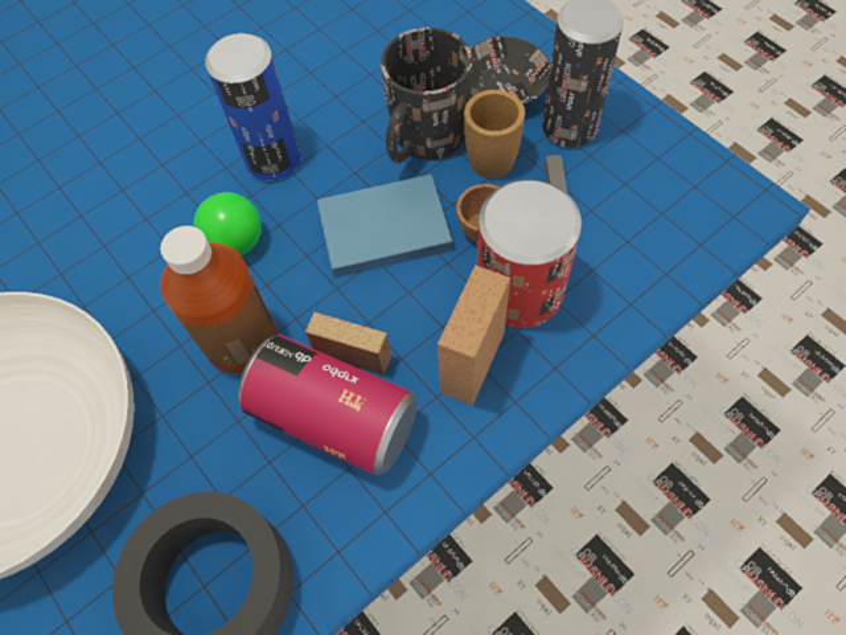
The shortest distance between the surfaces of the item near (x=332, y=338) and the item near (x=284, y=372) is 0.8 cm.
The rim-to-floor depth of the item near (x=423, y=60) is 8.9 cm.
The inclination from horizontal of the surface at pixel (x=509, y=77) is 0 deg.
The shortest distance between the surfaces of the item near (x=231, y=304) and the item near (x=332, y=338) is 3.5 cm.
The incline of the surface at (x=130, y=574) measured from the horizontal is 0 deg.
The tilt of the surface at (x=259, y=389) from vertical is 55 deg.
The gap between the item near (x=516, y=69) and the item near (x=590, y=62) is 0.9 cm.
